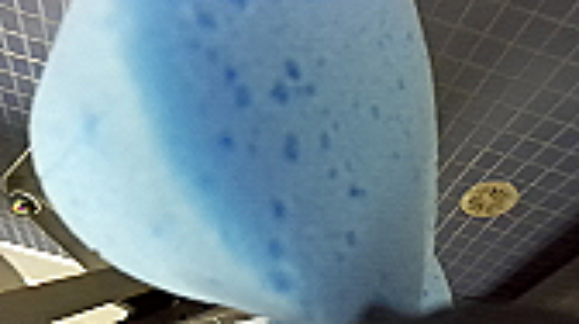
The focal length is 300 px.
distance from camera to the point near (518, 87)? 23.9 inches.
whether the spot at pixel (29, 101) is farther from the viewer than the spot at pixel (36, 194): Yes.
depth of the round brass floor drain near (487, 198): 31.0 inches.
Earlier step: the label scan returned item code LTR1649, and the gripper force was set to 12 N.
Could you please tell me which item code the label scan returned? The label scan returned item code LTR1649.
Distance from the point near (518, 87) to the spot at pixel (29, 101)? 44.6 inches.
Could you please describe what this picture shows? A large, smooth, pale blue object with darker blue spots and a deeper blue band fills much of the view, above a dark tiled surface with a round, brass-coloured disc on it.
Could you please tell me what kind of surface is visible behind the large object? A dark tiled surface with pale grid lines.
